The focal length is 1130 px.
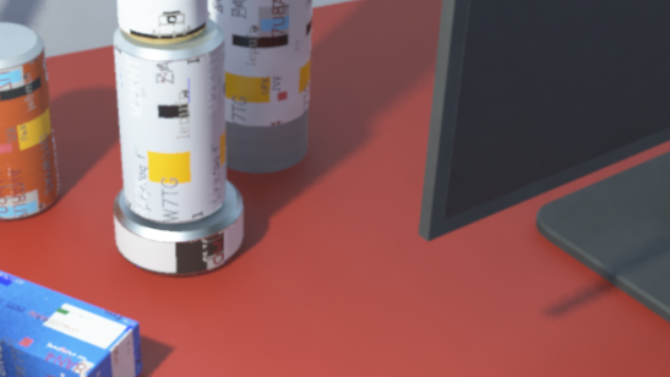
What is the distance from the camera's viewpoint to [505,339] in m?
0.692

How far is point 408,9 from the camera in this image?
3.590 ft

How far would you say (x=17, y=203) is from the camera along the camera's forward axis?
0.762m

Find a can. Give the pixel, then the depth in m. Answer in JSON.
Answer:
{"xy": [1, 119], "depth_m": 0.724}

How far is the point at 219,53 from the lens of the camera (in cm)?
67.1

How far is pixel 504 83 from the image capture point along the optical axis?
1.859ft

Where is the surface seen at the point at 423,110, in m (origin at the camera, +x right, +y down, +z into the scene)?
(0.072, -0.063, 0.927)

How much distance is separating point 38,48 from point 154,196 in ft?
0.420

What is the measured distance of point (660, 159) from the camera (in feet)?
2.816

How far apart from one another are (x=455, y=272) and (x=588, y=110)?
168 mm

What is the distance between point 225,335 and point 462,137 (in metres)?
0.207

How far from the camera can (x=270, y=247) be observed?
759 mm

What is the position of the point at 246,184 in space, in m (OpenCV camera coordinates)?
(-0.064, -0.003, 0.823)

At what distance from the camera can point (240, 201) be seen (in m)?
0.746
